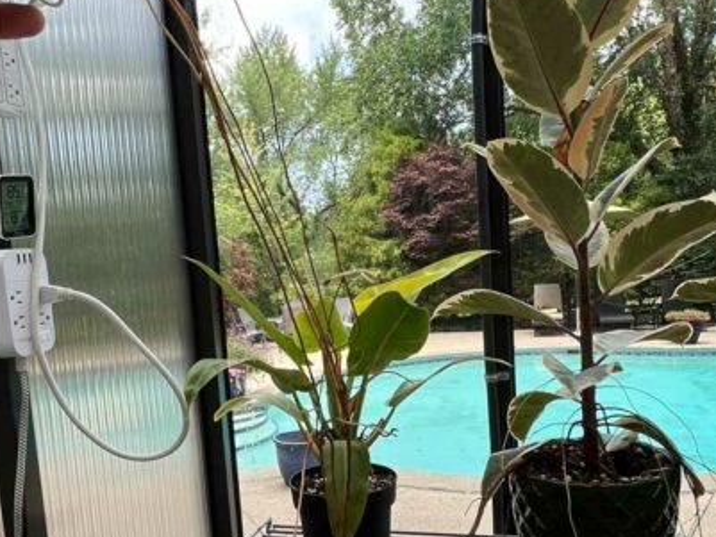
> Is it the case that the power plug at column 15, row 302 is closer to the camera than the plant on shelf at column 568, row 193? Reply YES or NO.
NO
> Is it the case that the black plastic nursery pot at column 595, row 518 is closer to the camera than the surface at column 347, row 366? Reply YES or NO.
YES
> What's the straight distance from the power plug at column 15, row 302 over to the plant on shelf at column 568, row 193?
26.7 inches
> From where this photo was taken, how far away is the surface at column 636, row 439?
35.3 inches
